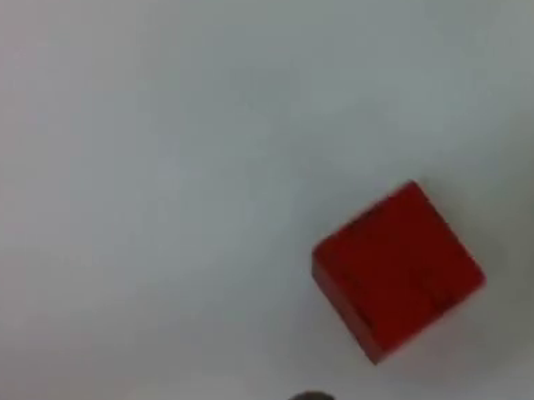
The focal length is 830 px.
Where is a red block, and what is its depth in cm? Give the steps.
Pixel: (398, 270)
Opposite edges: (355, 217), (432, 323)
Span in pixels = √((432 − 355)² + (323 − 217)²) = 131 px
True span ≈ 4.8 cm
Depth = focal length × true span / span in pixels = 830 × 4.8 / 131 = 30.4 cm
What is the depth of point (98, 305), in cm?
34.6
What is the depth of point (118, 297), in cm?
34.7
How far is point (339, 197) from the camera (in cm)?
36.8
